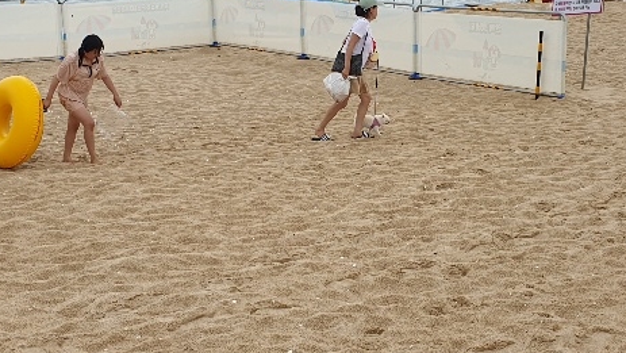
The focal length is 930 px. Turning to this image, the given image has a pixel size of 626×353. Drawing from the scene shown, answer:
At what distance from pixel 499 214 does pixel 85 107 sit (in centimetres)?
417

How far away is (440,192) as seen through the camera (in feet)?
26.3

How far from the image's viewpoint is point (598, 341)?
516cm

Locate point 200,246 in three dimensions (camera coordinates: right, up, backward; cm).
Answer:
(-80, -50, -683)

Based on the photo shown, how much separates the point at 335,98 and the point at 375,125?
668 mm

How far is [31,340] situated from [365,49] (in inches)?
211

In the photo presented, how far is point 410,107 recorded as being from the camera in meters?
11.9

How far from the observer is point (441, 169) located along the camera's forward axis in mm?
8775

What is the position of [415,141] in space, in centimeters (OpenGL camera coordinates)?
(111, 38, -999)

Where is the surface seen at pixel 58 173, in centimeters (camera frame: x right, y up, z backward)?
(-236, 4, -891)

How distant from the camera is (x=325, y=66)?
15.1 m

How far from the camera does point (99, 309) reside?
19.1ft

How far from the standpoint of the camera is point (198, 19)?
56.6 ft

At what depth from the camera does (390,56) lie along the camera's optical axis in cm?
1427

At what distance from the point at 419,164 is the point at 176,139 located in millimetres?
2866

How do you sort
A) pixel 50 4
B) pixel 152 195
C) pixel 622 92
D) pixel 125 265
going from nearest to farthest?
pixel 125 265
pixel 152 195
pixel 622 92
pixel 50 4

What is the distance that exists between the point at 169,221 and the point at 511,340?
126 inches

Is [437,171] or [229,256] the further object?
[437,171]

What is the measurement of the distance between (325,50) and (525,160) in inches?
277

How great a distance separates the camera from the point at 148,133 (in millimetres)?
10679

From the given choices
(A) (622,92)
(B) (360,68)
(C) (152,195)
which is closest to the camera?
(C) (152,195)

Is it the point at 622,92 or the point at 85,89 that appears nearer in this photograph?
the point at 85,89

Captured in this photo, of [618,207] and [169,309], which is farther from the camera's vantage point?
[618,207]
